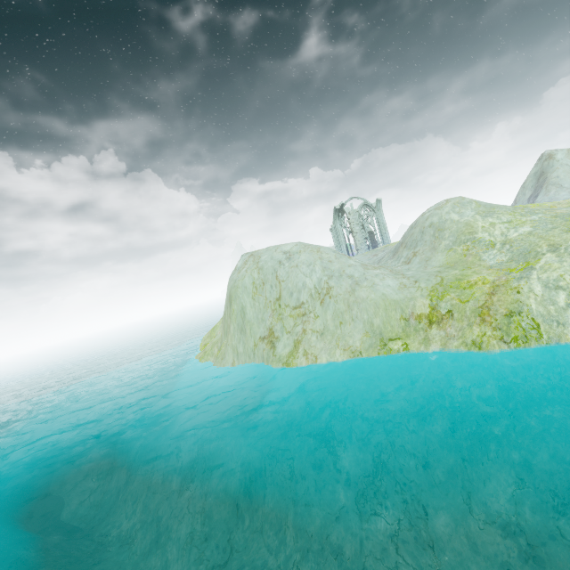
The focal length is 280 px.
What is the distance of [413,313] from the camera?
16.3 meters

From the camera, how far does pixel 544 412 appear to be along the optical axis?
1063 centimetres

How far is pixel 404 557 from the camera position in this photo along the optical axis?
32.1ft

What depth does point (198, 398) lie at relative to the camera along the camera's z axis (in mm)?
22406

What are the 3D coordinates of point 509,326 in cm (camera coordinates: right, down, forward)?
(1011, 186, 1281)

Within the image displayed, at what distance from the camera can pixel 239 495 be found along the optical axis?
14.2 meters

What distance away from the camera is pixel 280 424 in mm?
15648

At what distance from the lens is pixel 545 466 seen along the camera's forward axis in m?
9.69

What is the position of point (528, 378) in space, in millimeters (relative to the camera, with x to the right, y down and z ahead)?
(9916, 3825, 11602)

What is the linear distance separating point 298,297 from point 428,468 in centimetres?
1250

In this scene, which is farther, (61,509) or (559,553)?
(61,509)

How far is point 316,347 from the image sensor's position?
60.3 ft

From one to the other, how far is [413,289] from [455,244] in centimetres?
506

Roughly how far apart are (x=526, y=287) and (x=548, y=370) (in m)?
3.99

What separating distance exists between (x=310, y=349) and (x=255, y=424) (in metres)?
5.53

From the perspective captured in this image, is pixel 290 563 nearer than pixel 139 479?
Yes

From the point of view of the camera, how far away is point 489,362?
12.5 meters

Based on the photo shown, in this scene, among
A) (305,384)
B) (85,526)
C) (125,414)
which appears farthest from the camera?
(125,414)

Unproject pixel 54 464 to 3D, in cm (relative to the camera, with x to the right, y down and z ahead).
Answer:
(-1783, 1390, 2208)

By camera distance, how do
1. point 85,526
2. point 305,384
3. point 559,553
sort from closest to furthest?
point 559,553 → point 305,384 → point 85,526

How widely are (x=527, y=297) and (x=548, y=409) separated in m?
4.94

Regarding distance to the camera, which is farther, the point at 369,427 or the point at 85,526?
the point at 85,526

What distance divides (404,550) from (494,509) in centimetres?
343
